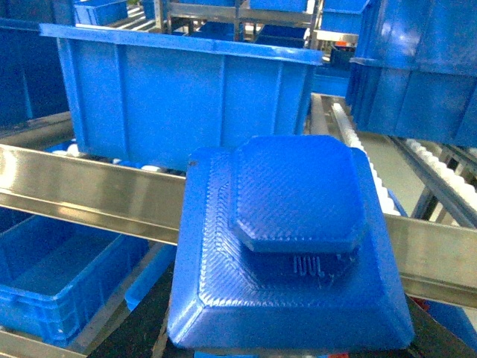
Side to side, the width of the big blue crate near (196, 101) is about 6.6 inches.
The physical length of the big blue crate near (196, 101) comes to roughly 12.4 inches.
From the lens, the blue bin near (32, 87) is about 20.0 inches away.
